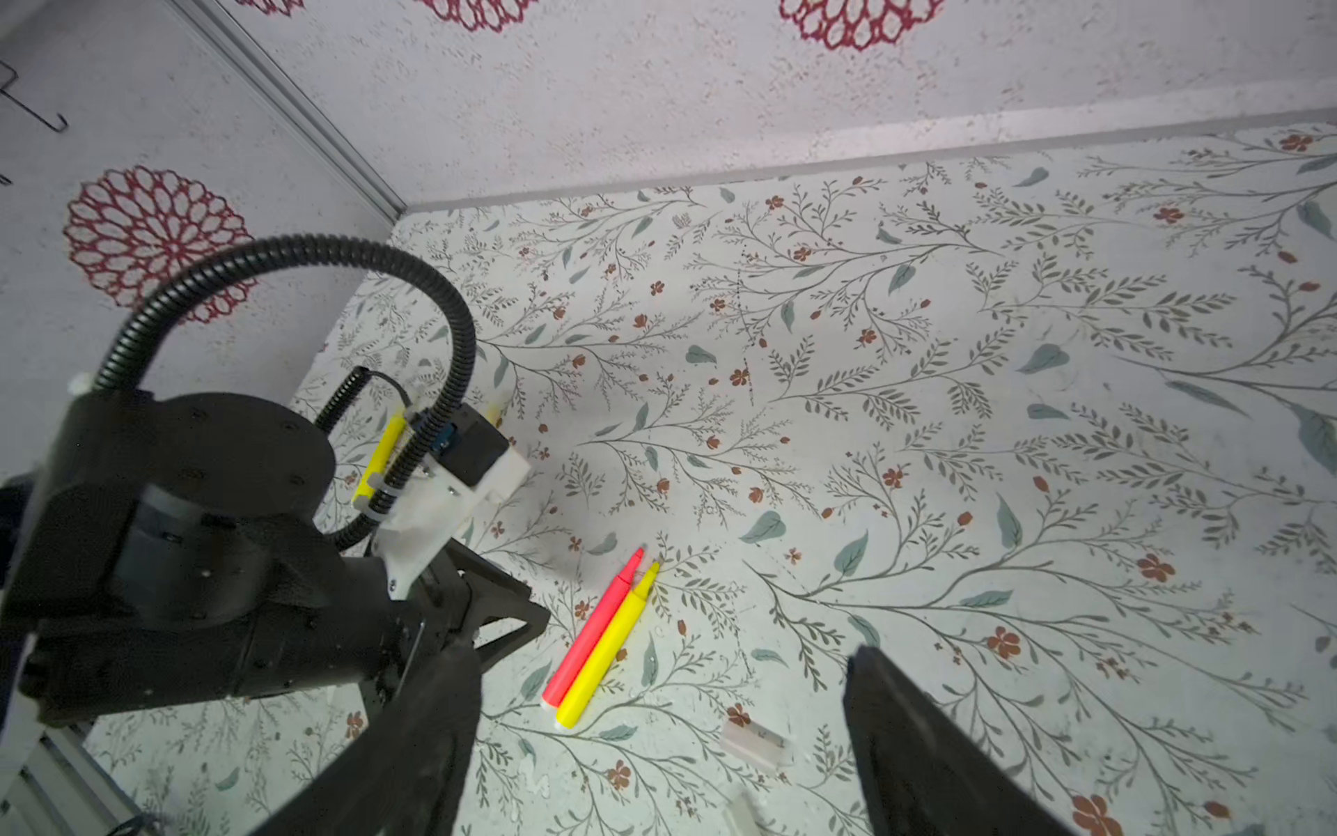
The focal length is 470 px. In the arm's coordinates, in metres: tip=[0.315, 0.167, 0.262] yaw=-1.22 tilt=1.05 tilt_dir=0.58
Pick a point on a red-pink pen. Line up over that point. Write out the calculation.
Red-pink pen: at (620, 587)
Spot straight below the gripper: (803, 693)
Offset right in the picture: about -0.123 m
Offset up in the picture: about 0.066 m
Picture right, in the arm's axes = (cos(yaw), sin(yaw)) = (cos(-1.22), sin(-1.22)) = (0.344, -0.939)
Picture up, in the arm's axes = (-sin(yaw), cos(yaw)) = (0.939, 0.344)
Move = offset right * picture right + offset up * picture up = -0.123 * (0.344, -0.939) + 0.066 * (0.939, 0.344) = (0.020, 0.138) m
Target = tip + move = (0.315, 0.167) + (0.020, 0.138) = (0.335, 0.305) m
Length of the move = sqrt(0.020^2 + 0.138^2) = 0.139 m
Lined up already (within 0.02 m)? 0.139 >= 0.02, so no
